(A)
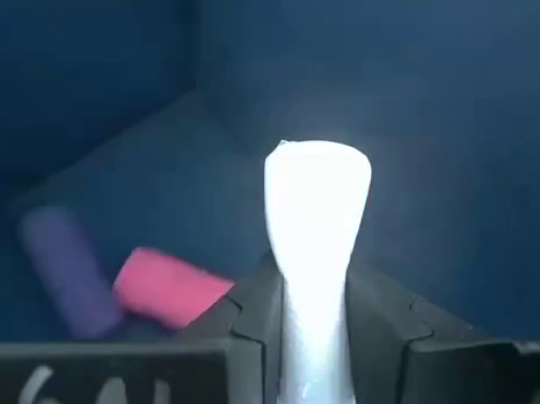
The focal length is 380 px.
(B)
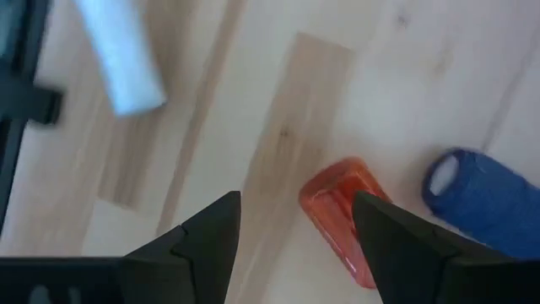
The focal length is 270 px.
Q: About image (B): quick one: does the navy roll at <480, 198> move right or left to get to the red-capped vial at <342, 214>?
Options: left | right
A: left
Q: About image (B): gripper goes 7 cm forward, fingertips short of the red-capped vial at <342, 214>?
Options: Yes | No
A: No
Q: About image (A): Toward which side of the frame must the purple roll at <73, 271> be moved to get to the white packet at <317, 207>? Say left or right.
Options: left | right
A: right
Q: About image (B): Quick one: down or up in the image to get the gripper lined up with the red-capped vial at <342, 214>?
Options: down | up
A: down
